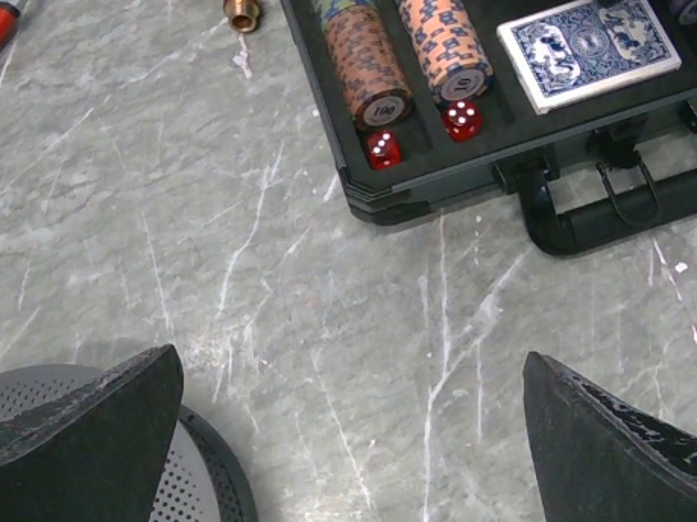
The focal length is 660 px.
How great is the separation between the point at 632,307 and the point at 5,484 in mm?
377

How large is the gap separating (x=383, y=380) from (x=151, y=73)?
11.58 inches

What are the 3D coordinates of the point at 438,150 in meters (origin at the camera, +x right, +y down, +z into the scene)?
(0.053, -0.065, 0.388)

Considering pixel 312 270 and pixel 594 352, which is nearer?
pixel 594 352

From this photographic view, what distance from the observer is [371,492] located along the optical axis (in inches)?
14.62

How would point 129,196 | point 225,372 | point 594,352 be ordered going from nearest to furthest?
1. point 594,352
2. point 225,372
3. point 129,196

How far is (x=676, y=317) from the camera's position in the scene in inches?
15.12

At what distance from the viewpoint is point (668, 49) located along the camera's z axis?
15.13 inches

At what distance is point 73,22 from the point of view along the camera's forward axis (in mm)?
535

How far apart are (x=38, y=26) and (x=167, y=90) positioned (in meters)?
0.135

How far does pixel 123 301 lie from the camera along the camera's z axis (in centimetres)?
43.8

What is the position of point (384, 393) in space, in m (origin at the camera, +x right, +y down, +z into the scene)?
(0.022, 0.080, 0.391)

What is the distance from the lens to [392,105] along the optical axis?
0.403 m

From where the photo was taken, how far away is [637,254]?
1.318 ft

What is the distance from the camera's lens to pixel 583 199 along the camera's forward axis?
41.3 centimetres

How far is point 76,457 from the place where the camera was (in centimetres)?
9.8

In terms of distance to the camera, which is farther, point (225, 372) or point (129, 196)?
point (129, 196)

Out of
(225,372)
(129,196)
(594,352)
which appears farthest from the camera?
(129,196)

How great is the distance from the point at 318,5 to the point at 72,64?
8.37 inches

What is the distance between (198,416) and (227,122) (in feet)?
0.691

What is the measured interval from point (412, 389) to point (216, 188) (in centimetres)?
19.4

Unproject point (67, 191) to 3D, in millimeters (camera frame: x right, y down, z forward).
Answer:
(-199, -49, 476)

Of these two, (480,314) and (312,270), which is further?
(312,270)
